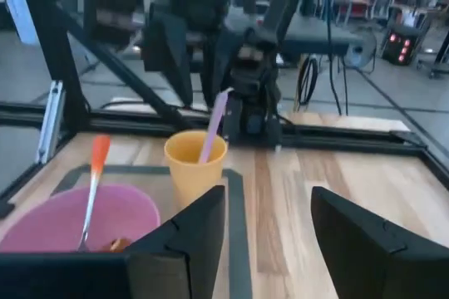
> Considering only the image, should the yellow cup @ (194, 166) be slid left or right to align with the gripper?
right
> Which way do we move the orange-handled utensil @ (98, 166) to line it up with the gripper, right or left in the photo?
right
